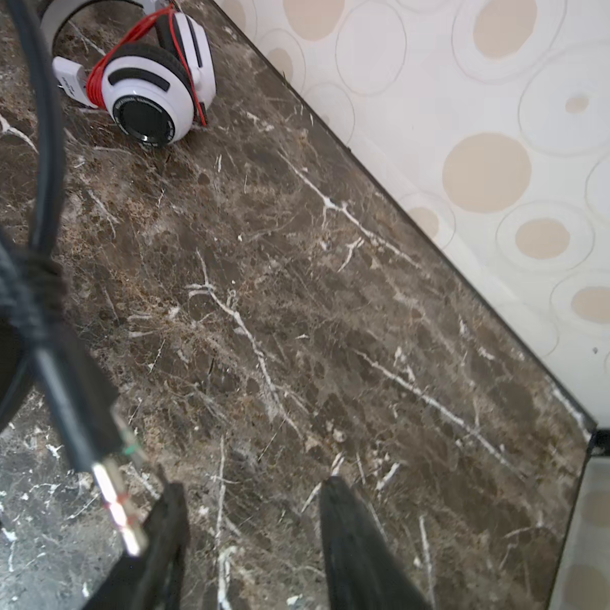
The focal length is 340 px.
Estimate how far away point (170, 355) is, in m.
0.35
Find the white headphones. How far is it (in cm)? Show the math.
Position in the image: (152, 85)
Edges: (104, 109), (206, 37)
Span in the image = sqrt((206 - 104)^2 + (109 - 37)^2) = 125 px
Actual span ≈ 13.7 cm
Distance = focal length * actual span / span in the image = 340 * 13.7 / 125 = 37.3 cm
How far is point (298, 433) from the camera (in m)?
0.37
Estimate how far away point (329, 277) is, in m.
0.44
